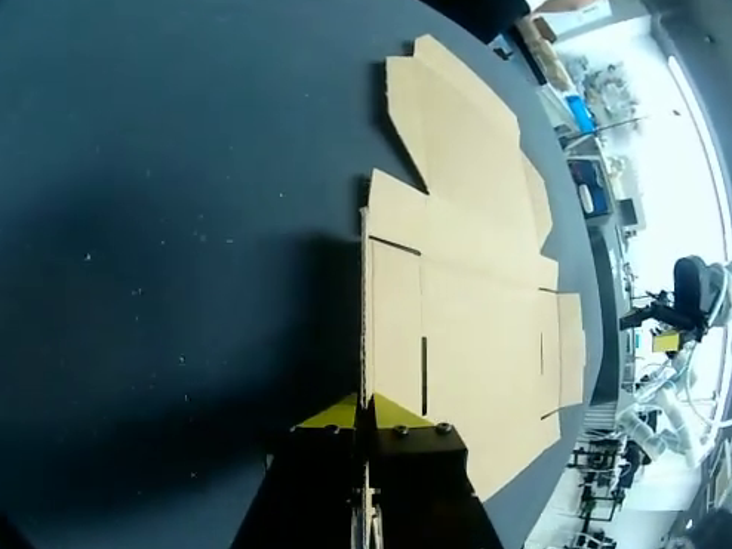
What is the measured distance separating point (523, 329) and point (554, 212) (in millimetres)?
259

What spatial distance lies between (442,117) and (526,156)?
8.56 inches

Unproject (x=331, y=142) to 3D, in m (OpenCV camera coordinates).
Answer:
(-0.018, -0.070, 0.154)

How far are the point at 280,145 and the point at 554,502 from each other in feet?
14.707

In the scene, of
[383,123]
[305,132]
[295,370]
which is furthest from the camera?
[383,123]

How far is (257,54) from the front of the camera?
13.3 cm

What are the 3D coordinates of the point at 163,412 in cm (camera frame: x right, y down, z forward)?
(-7.2, 4.8, 8.5)

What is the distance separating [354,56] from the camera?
182 millimetres

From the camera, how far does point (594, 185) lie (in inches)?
118.31

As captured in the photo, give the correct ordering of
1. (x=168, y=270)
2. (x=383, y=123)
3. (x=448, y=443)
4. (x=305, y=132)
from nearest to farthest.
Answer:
1. (x=448, y=443)
2. (x=168, y=270)
3. (x=305, y=132)
4. (x=383, y=123)

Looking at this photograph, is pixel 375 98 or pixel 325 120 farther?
pixel 375 98

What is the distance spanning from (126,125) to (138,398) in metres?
0.107

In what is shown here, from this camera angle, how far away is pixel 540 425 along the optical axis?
0.265 meters

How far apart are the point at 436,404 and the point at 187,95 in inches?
8.16

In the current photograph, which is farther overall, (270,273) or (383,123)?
(383,123)

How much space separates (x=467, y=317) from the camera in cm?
19.6

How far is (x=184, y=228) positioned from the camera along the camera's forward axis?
10.3 cm

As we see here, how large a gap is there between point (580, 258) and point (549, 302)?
0.907 ft

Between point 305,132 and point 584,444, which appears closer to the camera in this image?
point 305,132

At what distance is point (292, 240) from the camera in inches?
5.19

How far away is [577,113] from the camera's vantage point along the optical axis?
1341mm

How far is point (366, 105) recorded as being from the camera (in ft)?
0.583

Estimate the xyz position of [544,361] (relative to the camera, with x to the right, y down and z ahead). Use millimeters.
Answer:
(188, 90, 281)
